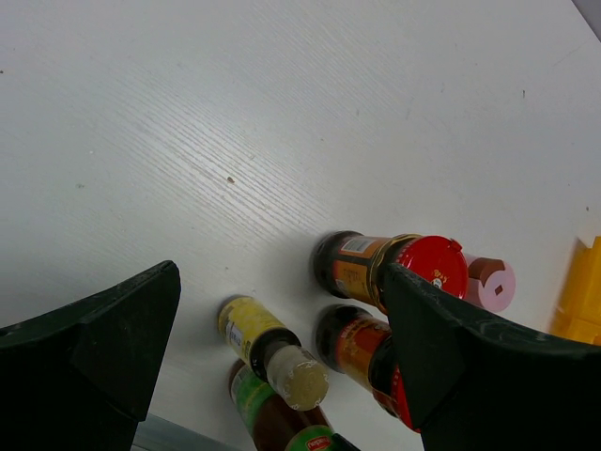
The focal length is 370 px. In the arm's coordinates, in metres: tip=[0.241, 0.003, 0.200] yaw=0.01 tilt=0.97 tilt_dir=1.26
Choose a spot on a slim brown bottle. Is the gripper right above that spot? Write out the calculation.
Slim brown bottle: pixel (278, 427)
Where the gripper would land: (197, 251)
Gap right in the image ≈ 0.028 m
Gap up in the image ≈ -0.103 m
Image right, in the arm's axes = (cos(yaw), sin(yaw)) = (cos(0.01), sin(0.01)) = (1.000, 0.010)
Image up, in the arm's axes = (-sin(yaw), cos(yaw)) = (-0.010, 1.000)
Move = gap right × image right + gap up × image up = 0.028 × (1.000, 0.010) + (-0.103) × (-0.010, 1.000) = (0.029, -0.103) m
Target = tip + move = (0.241, 0.003) + (0.029, -0.103) = (0.270, -0.100) m
Distance to move = √(0.029² + (-0.103)²) = 0.107 m
Lined up (within 0.02 m)? 0.107 ≥ 0.02, so no
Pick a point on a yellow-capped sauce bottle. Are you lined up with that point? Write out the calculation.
Yellow-capped sauce bottle: pixel (266, 345)
Where the gripper would land: (197, 251)
Gap right in the image ≈ 0.024 m
Gap up in the image ≈ -0.055 m
Image right, in the arm's axes = (cos(yaw), sin(yaw)) = (cos(0.01), sin(0.01)) = (1.000, 0.010)
Image up, in the arm's axes = (-sin(yaw), cos(yaw)) = (-0.010, 1.000)
Move = gap right × image right + gap up × image up = 0.024 × (1.000, 0.010) + (-0.055) × (-0.010, 1.000) = (0.025, -0.055) m
Target = tip + move = (0.241, 0.003) + (0.025, -0.055) = (0.266, -0.052) m
Distance to move = √(0.025² + (-0.055)²) = 0.060 m
Lined up (within 0.02 m)? 0.060 ≥ 0.02, so no
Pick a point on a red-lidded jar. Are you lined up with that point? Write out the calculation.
Red-lidded jar: pixel (351, 260)
Where the gripper would land: (197, 251)
Gap right in the image ≈ 0.111 m
Gap up in the image ≈ -0.006 m
Image right, in the arm's axes = (cos(yaw), sin(yaw)) = (cos(0.01), sin(0.01)) = (1.000, 0.010)
Image up, in the arm's axes = (-sin(yaw), cos(yaw)) = (-0.010, 1.000)
Move = gap right × image right + gap up × image up = 0.111 × (1.000, 0.010) + (-0.006) × (-0.010, 1.000) = (0.111, -0.005) m
Target = tip + move = (0.241, 0.003) + (0.111, -0.005) = (0.352, -0.002) m
Distance to move = √(0.111² + (-0.005)²) = 0.111 m
Lined up (within 0.02 m)? 0.111 ≥ 0.02, so no
